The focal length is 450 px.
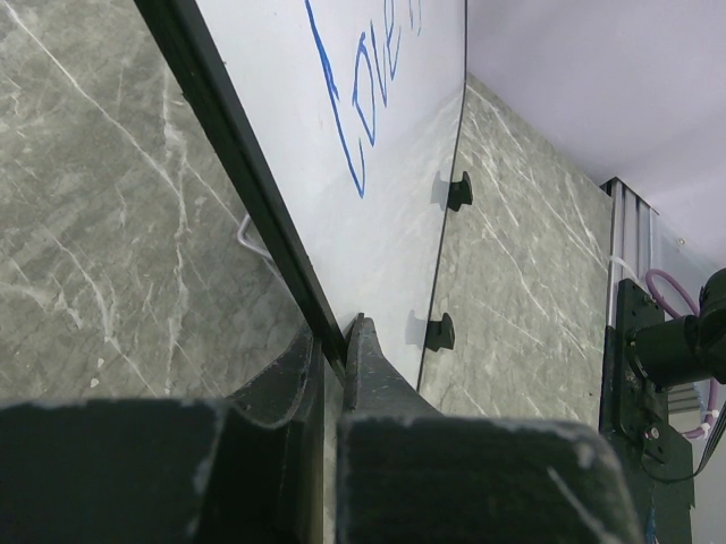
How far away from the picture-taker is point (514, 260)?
44.2cm

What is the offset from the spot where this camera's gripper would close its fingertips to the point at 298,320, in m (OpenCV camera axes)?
(-0.036, 0.013, 0.150)

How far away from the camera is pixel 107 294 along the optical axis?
0.815 feet

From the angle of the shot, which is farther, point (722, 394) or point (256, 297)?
point (722, 394)

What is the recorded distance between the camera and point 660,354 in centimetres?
42.9

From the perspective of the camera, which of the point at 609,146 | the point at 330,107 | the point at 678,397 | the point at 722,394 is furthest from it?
the point at 609,146

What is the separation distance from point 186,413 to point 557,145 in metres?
0.660

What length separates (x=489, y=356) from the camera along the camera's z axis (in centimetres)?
37.0

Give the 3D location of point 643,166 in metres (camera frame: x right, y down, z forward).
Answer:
(0.384, -0.148, 0.597)

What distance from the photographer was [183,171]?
0.303 meters

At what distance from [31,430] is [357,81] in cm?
11.7

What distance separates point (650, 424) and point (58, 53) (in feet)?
1.890

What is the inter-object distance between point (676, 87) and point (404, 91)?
19.38 inches

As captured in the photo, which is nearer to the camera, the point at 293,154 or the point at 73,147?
the point at 293,154

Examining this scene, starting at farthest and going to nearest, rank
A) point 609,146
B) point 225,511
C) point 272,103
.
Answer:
point 609,146 → point 272,103 → point 225,511

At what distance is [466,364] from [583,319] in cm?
18.2

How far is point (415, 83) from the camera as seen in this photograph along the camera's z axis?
0.703ft

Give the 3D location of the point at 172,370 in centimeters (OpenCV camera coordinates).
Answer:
(-10.6, 5.4, 24.9)

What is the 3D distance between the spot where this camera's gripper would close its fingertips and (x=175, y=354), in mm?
147

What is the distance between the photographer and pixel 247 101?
0.074 metres

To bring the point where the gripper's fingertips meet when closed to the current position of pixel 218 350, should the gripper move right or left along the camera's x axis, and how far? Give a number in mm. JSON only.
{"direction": "left", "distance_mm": 80}

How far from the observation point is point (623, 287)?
507 mm

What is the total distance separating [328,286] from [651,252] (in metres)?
0.621

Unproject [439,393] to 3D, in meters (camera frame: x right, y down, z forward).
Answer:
(0.058, 0.089, 0.330)

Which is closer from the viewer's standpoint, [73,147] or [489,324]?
[73,147]

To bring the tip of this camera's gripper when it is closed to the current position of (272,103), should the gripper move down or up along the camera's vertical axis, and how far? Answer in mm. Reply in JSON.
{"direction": "up", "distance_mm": 49}

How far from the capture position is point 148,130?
0.994 ft
